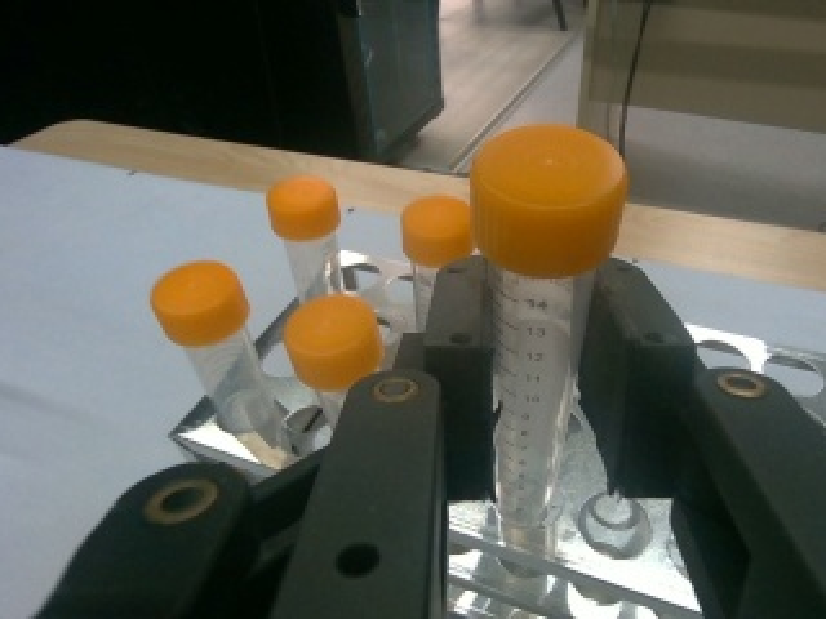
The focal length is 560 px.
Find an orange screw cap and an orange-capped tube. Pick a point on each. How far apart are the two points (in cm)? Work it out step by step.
Orange screw cap: at (551, 176), depth ≈ 6.4 cm
Orange-capped tube: at (303, 205), depth ≈ 17.0 cm
Offset across the image ≈ 6.6 cm
Depth offset = 17.0 - 6.4 = 10.6 cm
Straight-line distance = √(offset across the image² + depth offset²) = √(6.6² + 10.6²) = 12.5 cm
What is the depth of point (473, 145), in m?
2.028
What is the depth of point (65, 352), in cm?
30.0
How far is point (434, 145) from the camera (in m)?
2.024
